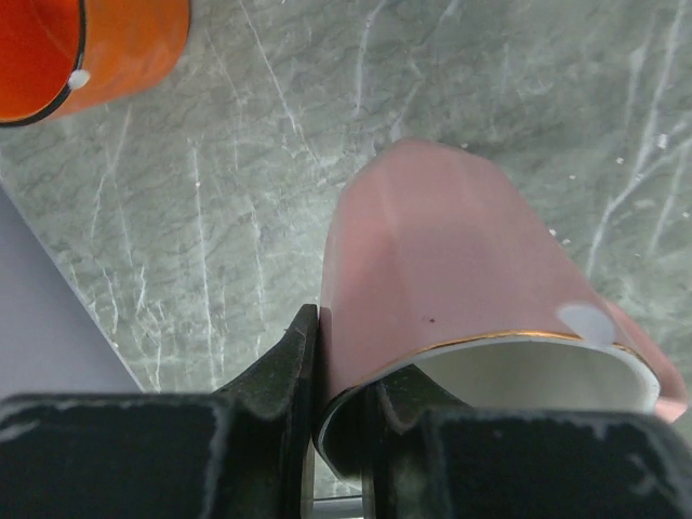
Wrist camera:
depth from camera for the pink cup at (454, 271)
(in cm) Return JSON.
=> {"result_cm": 9.6}
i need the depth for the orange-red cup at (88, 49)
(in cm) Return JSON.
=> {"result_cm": 13.7}
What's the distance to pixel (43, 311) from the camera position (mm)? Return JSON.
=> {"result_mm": 307}
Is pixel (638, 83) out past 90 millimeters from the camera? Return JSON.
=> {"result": true}
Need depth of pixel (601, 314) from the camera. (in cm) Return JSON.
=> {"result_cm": 9.1}
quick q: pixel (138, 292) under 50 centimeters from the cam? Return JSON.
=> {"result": true}
